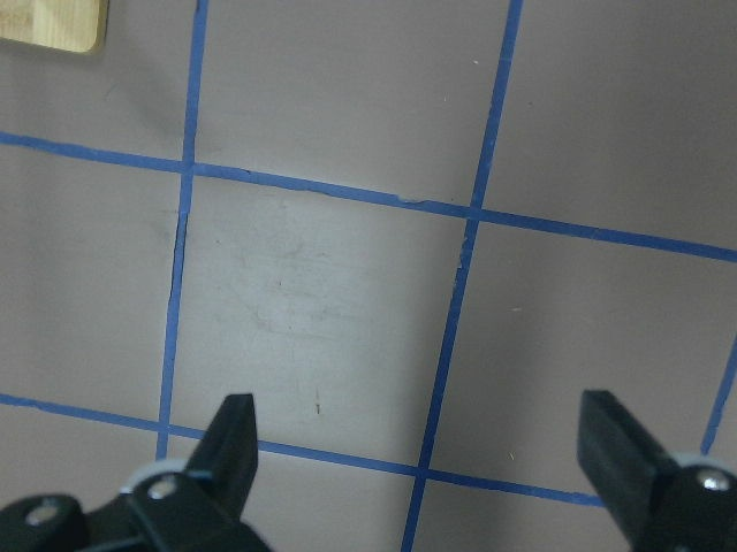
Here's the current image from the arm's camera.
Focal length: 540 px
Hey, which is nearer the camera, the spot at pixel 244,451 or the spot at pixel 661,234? The spot at pixel 244,451.
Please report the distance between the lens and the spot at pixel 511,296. 44.9 cm.
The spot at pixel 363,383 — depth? 47.1 cm.
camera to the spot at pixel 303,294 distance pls 45.8 cm.
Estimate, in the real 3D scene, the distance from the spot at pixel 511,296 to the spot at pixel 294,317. 18.5 cm.
